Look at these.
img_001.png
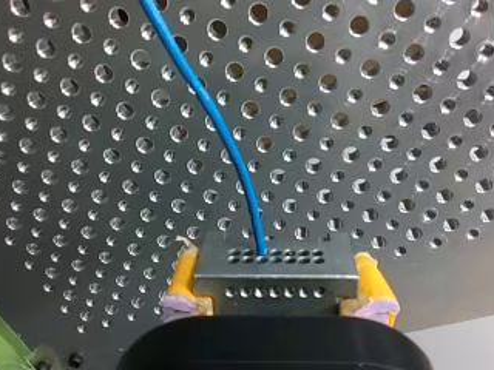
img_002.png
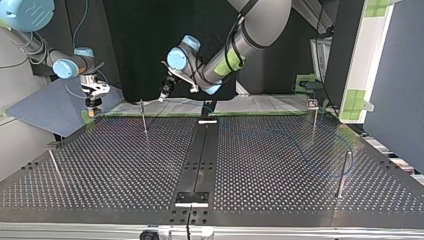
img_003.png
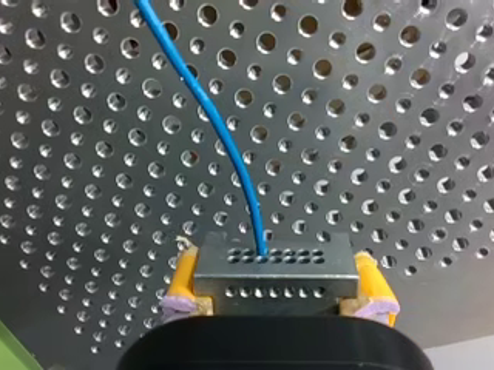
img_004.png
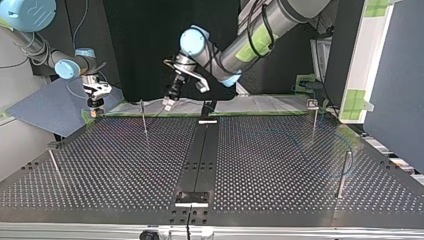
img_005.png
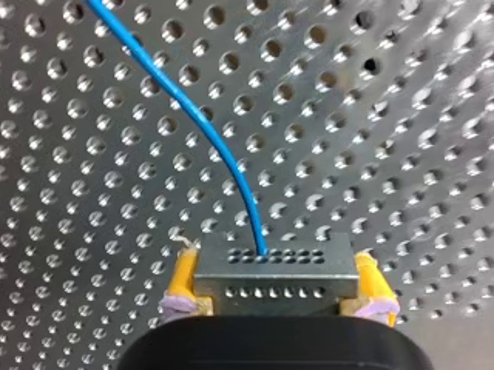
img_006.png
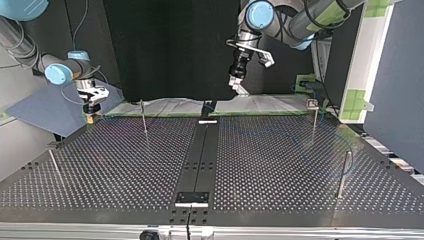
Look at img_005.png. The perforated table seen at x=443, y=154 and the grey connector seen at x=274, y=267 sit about fourteen centimetres from each other.
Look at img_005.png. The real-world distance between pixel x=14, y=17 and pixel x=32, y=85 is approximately three centimetres.
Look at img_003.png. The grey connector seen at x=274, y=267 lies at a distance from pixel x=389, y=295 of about three centimetres.
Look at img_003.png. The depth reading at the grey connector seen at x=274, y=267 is eleven centimetres.
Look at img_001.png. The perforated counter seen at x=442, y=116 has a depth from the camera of twenty-two centimetres.
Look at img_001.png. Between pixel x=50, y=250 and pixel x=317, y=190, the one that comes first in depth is pixel x=317, y=190.
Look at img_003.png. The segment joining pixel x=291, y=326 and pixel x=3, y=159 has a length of twenty-three centimetres.
